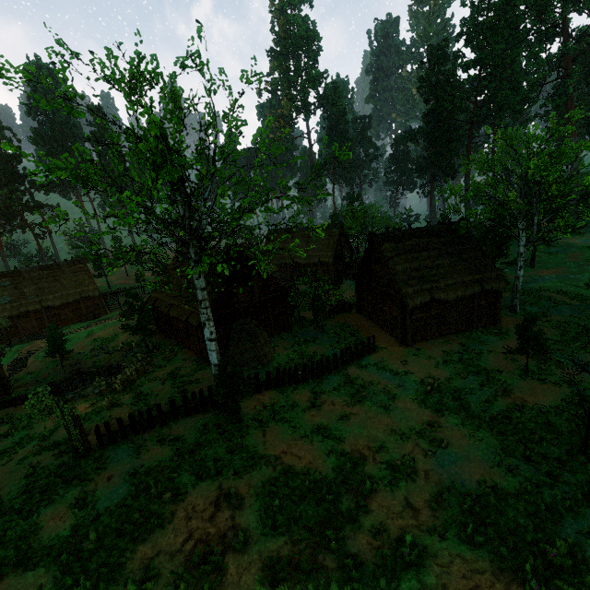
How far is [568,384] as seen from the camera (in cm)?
1538

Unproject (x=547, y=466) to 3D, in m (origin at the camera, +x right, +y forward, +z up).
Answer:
(9.24, 10.81, -6.27)

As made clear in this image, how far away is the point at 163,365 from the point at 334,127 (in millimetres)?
65055

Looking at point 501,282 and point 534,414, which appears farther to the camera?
point 501,282

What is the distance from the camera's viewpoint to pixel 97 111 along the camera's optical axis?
215ft

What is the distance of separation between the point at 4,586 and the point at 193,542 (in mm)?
5383

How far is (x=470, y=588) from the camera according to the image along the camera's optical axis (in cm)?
723

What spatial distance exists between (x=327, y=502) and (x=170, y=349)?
21033 mm

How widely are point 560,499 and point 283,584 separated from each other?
9.21m

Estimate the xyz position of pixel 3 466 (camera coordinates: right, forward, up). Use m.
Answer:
(-13.41, 13.56, -7.90)

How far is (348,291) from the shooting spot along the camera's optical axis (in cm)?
3681

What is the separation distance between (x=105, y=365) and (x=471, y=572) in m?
30.8

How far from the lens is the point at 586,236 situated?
45.8 meters

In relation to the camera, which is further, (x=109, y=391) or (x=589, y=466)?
(x=109, y=391)

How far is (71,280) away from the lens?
1550 inches

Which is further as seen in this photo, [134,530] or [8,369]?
[8,369]

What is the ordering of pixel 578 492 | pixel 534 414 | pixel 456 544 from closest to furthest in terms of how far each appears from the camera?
pixel 456 544, pixel 578 492, pixel 534 414

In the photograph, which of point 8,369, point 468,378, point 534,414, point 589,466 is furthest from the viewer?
point 8,369

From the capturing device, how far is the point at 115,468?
40.7ft

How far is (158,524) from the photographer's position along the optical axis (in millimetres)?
9773

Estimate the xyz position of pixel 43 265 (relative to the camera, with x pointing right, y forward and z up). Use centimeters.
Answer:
(-3308, 3884, 382)

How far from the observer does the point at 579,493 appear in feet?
31.4

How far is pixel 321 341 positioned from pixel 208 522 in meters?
15.7
